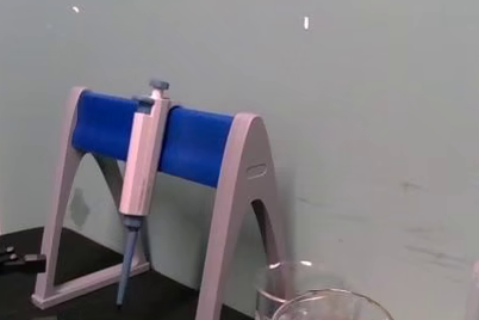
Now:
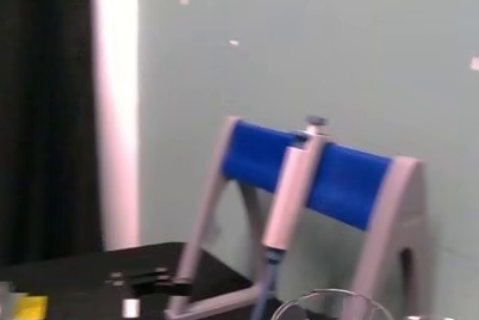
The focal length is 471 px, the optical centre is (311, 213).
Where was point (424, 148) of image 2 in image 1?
[270, 106]
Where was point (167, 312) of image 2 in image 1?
[34, 296]
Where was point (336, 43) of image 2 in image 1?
[178, 6]
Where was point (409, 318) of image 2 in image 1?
[270, 266]
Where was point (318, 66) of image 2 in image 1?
[163, 30]
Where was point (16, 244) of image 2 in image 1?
out of view
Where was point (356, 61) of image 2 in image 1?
[199, 24]
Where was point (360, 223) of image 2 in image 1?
[211, 181]
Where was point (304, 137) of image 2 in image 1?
[149, 102]
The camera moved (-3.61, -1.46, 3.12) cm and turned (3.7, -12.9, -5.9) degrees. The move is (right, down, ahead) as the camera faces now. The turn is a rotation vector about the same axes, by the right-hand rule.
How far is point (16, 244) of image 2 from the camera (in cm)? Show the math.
Same point in image 1: out of view, so can't triangulate
Estimated depth ≈ 93.3 cm
